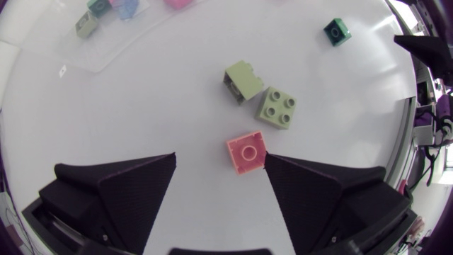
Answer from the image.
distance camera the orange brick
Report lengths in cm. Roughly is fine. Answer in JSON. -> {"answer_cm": 13}
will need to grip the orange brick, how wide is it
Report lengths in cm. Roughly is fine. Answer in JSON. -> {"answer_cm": 3}
